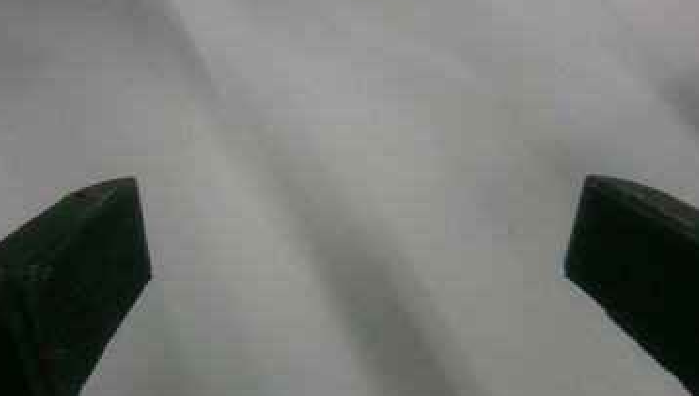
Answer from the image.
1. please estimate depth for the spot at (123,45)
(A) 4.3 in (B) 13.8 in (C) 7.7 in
(C) 7.7 in
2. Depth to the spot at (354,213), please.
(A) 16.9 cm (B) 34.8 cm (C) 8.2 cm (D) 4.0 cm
(A) 16.9 cm
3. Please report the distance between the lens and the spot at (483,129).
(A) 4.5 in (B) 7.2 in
(B) 7.2 in
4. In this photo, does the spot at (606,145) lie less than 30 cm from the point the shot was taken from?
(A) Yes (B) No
(A) Yes
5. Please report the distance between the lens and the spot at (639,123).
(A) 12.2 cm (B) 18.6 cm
(B) 18.6 cm
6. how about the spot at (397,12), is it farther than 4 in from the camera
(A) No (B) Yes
(B) Yes
